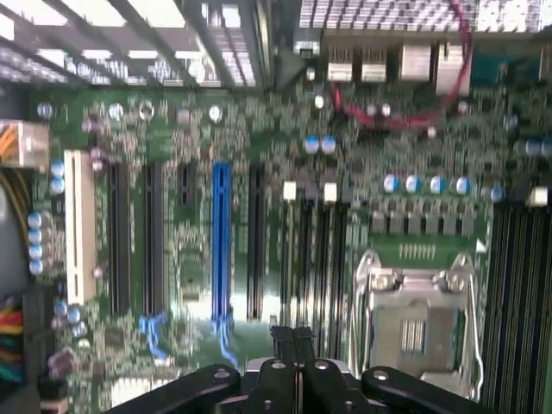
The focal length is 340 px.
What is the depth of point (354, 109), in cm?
19.5
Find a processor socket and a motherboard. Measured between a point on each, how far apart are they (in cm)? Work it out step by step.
Processor socket: at (415, 316), depth ≈ 20.2 cm
Motherboard: at (219, 216), depth ≈ 19.8 cm
Offset in the image plane ≈ 13.1 cm
Depth offset = 20.2 − 19.8 = 0.4 cm
Distance = √(offset in the image plane² + depth offset²) = √(13.1² + 0.4²) = 13.1 cm
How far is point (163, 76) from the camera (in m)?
0.176
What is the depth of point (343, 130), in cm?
19.7
